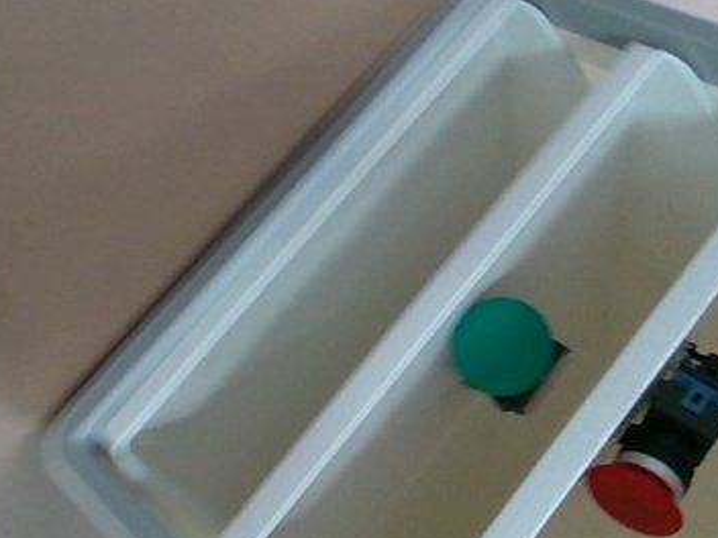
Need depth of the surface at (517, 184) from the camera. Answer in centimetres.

28.2 centimetres

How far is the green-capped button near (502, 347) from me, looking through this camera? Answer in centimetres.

29.3 centimetres

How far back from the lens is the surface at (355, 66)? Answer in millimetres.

324 millimetres

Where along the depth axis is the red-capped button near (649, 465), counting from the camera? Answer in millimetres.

294 millimetres

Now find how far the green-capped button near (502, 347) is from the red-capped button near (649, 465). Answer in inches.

2.7 inches

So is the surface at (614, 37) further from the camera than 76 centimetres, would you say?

No

